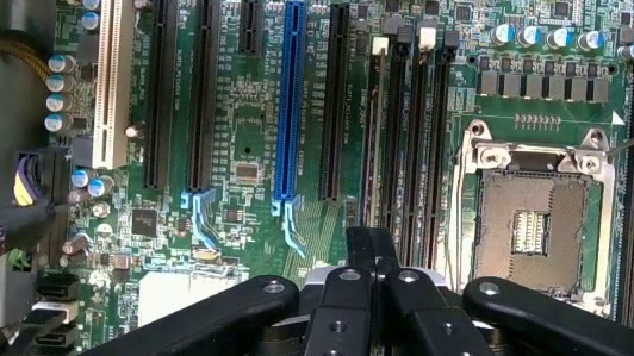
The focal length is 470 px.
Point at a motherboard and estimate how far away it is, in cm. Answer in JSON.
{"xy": [275, 82], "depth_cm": 22.2}
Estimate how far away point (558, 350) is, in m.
0.089
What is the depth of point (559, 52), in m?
0.220
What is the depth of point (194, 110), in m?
0.214
